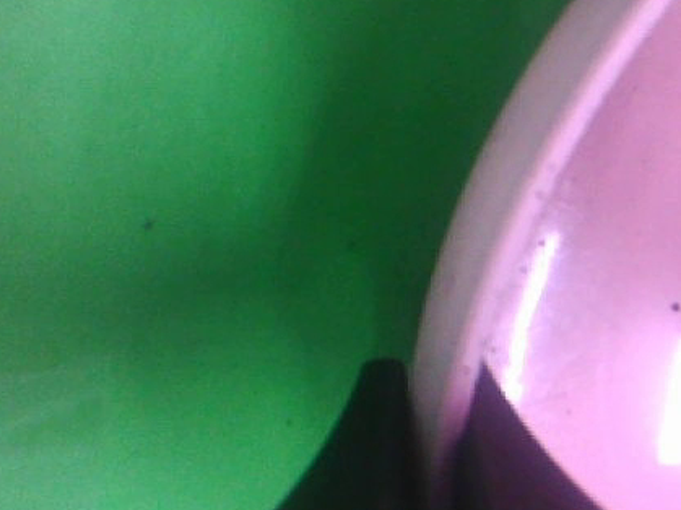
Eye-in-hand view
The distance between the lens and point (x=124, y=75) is 11.0 cm.
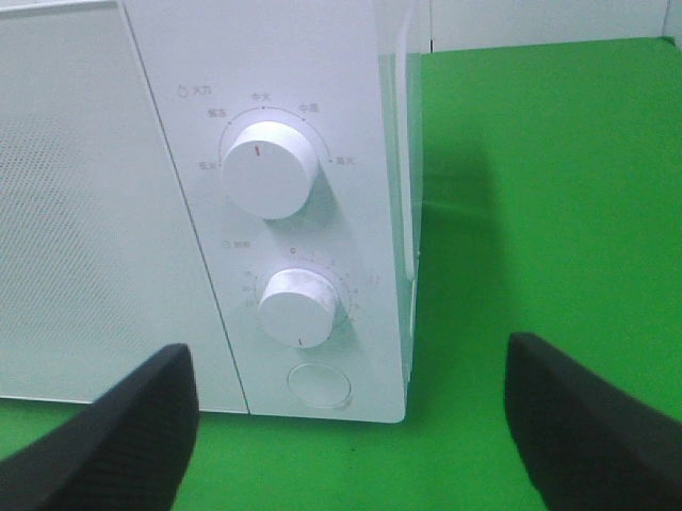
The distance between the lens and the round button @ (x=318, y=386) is 28.9 cm.
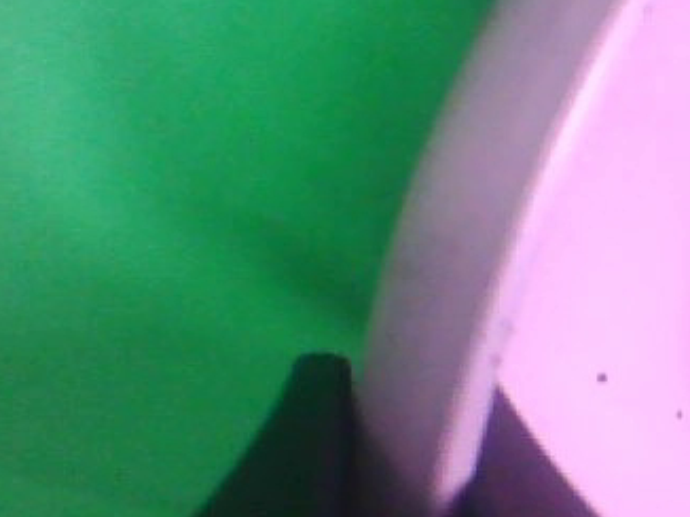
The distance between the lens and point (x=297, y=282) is 22.3 cm.
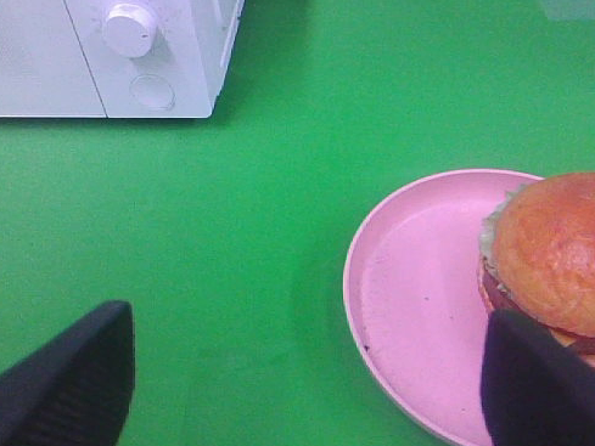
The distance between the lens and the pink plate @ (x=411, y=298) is 40.8 cm.
